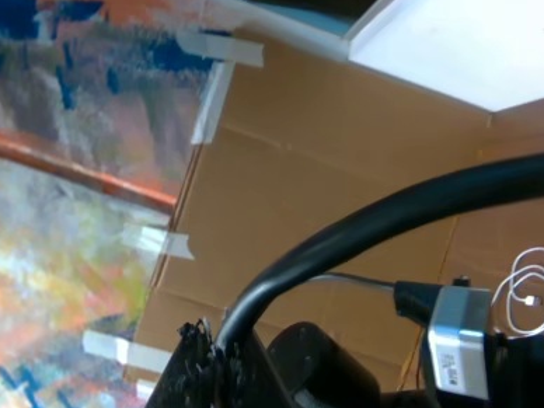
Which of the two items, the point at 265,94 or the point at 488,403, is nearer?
the point at 488,403

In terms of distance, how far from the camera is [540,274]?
809 millimetres

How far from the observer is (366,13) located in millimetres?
922

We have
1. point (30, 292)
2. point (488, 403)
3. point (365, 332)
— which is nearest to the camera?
point (488, 403)

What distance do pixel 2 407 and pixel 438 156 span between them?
1.123 meters

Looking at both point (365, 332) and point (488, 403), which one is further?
point (365, 332)

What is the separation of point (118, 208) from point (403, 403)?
790mm

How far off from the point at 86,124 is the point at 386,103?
66.8cm

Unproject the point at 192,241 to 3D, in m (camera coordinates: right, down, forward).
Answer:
(-0.177, 0.084, 0.997)

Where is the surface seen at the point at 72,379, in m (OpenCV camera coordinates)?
(-0.444, 0.391, 0.963)

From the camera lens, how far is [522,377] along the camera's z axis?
264 mm

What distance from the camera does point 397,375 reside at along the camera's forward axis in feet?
3.521

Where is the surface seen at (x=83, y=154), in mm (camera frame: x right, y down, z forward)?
(-414, -108, 953)

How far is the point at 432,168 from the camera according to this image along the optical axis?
1.073 meters

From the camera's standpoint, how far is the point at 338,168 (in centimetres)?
104.2

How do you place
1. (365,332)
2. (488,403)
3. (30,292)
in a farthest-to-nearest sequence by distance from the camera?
(365,332), (30,292), (488,403)

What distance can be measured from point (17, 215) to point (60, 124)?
22.3 centimetres

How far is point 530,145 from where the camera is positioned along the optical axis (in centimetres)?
93.5

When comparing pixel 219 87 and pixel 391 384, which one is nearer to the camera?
pixel 219 87

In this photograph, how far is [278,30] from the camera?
101.6 cm

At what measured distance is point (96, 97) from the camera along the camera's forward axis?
3.126ft

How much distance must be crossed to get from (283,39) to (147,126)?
359 mm

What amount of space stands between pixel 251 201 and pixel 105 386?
526 millimetres
